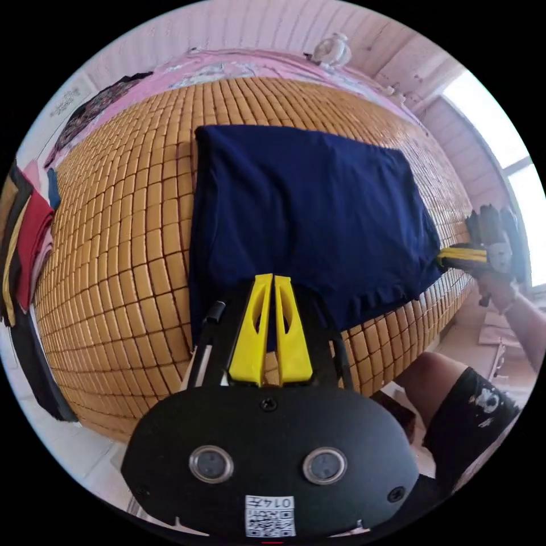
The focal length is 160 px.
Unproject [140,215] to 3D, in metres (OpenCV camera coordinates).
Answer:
(-0.231, -0.110, 0.206)

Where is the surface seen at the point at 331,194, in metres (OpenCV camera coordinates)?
(0.108, -0.158, 0.267)

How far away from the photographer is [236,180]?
0.23m

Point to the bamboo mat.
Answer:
(114,239)

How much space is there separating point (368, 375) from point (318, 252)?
0.25 metres

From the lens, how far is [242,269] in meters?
0.22

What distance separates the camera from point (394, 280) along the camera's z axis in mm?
274

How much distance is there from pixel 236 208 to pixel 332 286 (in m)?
0.19

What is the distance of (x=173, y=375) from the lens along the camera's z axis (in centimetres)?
19.1

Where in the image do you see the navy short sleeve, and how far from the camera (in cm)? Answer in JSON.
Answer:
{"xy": [307, 210], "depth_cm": 25.0}

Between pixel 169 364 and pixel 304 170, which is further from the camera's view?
pixel 304 170

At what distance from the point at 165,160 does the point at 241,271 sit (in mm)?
282

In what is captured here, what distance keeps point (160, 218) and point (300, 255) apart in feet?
0.78

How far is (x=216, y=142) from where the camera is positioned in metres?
0.22

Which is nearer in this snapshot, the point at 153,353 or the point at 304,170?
the point at 153,353

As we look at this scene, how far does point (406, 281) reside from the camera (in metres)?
0.28

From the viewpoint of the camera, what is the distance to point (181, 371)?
0.20m

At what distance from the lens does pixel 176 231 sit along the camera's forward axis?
8.47 inches
